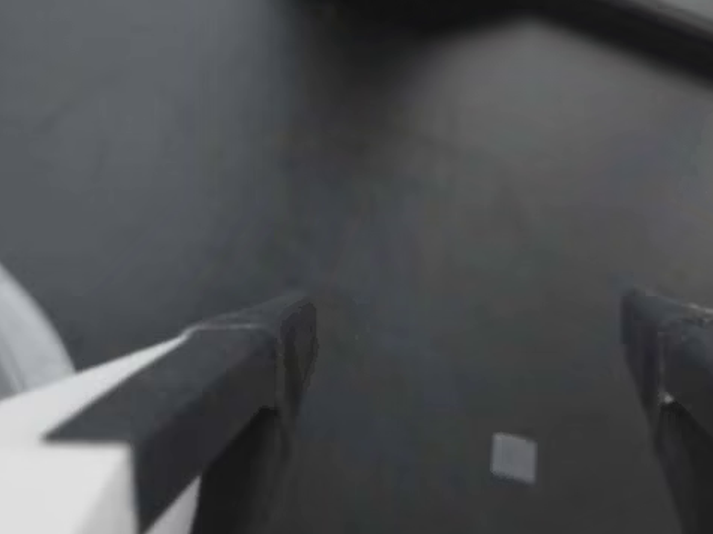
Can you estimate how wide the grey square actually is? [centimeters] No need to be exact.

The grey square: about 2cm.

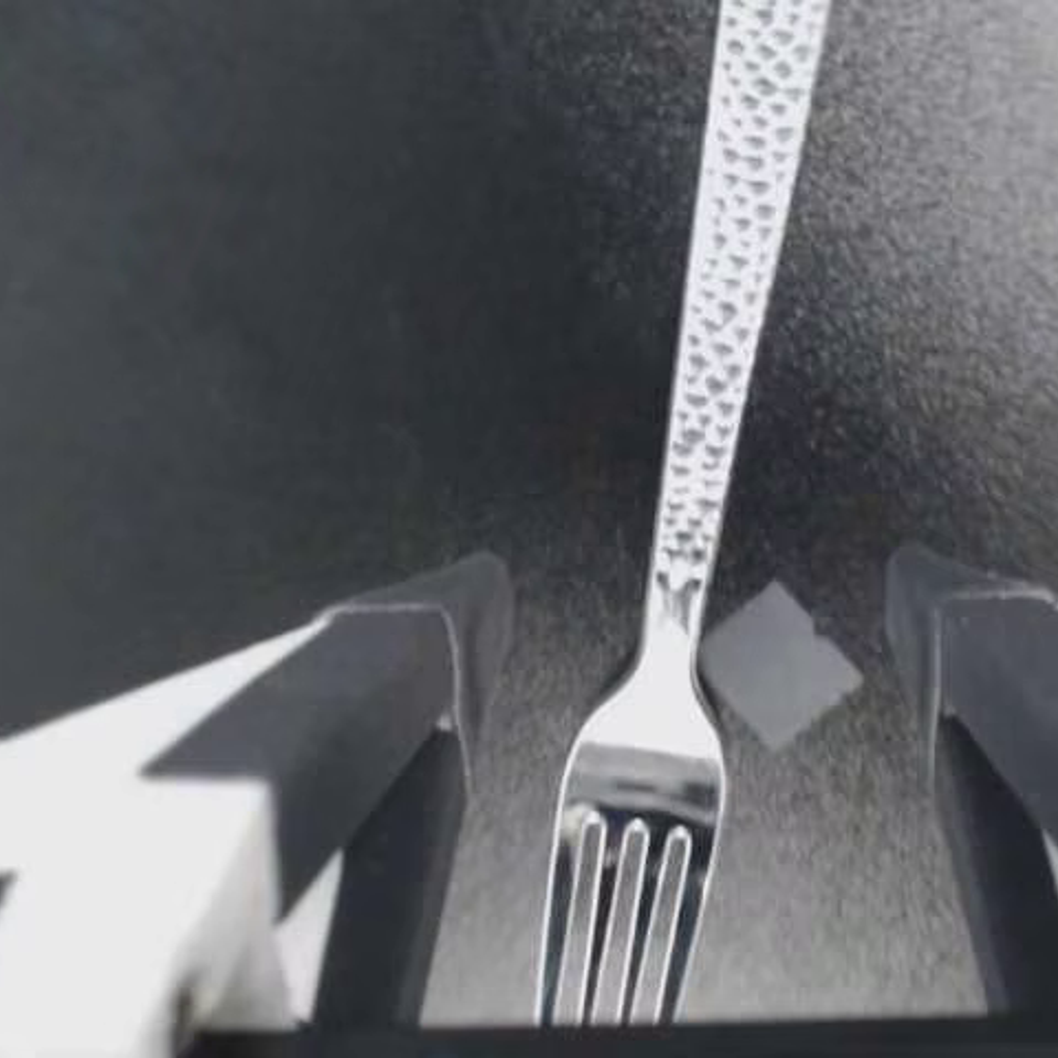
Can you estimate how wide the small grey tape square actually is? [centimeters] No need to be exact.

The small grey tape square: about 2cm.

